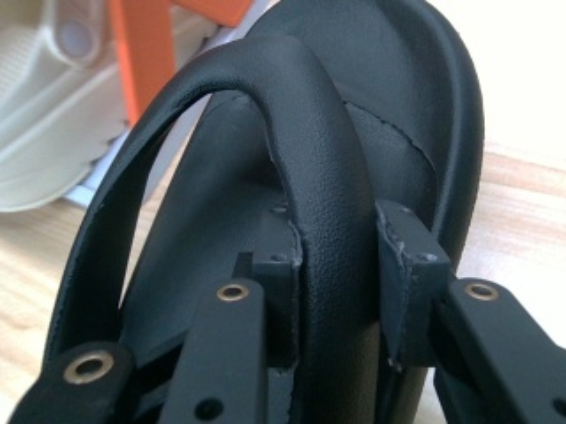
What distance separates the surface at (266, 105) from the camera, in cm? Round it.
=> roughly 10 centimeters
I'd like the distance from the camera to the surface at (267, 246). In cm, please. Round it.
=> roughly 8 centimeters
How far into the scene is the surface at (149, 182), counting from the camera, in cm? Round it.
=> roughly 22 centimeters
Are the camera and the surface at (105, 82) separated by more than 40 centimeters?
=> no
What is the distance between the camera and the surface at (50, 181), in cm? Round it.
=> roughly 21 centimeters
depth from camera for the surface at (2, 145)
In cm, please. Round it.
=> roughly 19 centimeters
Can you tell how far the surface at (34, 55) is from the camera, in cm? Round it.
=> roughly 19 centimeters
